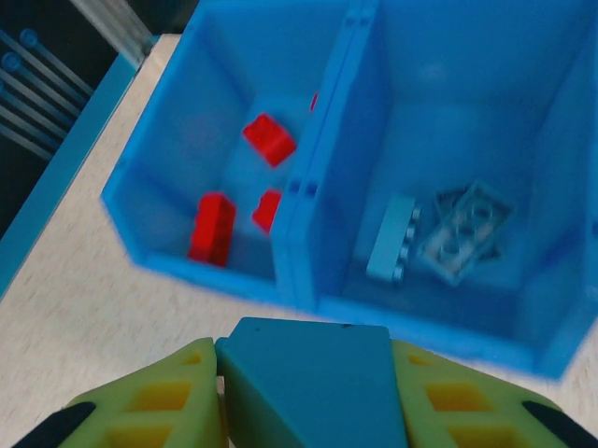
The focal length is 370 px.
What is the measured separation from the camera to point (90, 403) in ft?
0.20

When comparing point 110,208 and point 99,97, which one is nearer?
point 110,208

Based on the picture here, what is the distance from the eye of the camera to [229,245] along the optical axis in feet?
1.12

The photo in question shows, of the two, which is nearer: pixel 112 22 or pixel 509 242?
pixel 509 242

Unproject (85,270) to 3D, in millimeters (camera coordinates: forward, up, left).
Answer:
(391, -46, 232)

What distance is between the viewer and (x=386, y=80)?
31.0 centimetres

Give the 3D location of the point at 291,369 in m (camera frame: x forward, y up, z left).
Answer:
(0.075, -0.029, 0.002)

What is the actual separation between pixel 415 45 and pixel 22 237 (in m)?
0.49

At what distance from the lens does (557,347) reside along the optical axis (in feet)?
0.60

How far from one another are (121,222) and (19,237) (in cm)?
28.1

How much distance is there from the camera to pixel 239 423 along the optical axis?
0.08 m

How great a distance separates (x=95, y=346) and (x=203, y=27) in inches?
12.35

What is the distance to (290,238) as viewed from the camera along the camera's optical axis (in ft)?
0.69

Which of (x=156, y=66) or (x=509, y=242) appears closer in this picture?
(x=509, y=242)

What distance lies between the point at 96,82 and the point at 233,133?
293 mm

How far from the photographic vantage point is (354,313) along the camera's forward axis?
0.24 metres

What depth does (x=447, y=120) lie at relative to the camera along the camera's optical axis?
32.7 cm

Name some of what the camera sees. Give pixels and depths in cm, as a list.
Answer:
- light blue lego (308, 374): 7.3 cm
